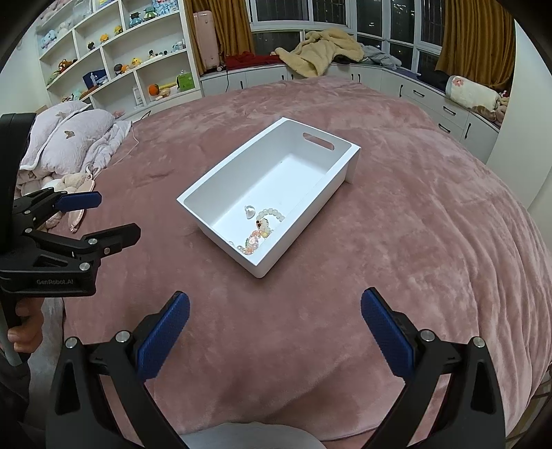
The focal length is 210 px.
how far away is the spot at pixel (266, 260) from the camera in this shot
approximately 293 mm
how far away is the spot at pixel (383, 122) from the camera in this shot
approximately 592 mm
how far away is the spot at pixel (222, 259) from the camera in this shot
approximately 364 mm
